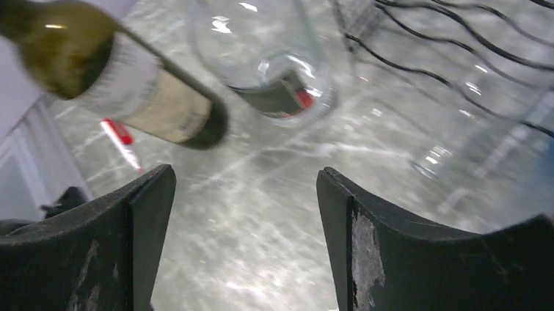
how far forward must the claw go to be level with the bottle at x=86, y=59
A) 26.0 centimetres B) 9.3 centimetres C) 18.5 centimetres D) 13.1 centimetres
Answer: B
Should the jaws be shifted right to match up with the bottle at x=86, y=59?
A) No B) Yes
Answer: A
